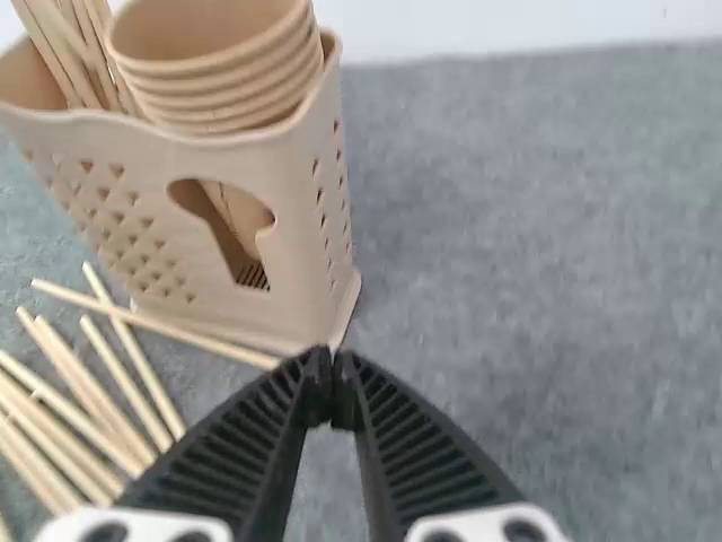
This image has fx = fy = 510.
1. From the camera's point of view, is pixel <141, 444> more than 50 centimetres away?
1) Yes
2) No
2
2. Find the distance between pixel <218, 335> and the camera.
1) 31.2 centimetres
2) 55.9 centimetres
1
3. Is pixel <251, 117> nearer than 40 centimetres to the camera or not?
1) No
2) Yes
2
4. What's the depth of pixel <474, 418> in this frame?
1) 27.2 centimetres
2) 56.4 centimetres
1
